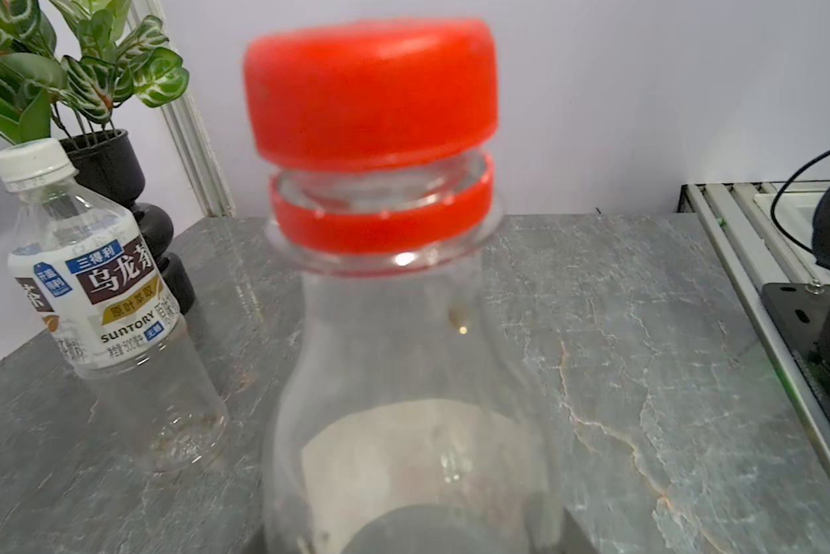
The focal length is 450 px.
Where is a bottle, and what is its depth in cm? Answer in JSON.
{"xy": [83, 269], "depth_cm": 23.2}
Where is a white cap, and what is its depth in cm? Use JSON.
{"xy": [34, 164], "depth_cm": 22.3}
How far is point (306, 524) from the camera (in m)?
0.062
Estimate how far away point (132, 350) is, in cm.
25.9
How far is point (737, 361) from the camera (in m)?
0.321
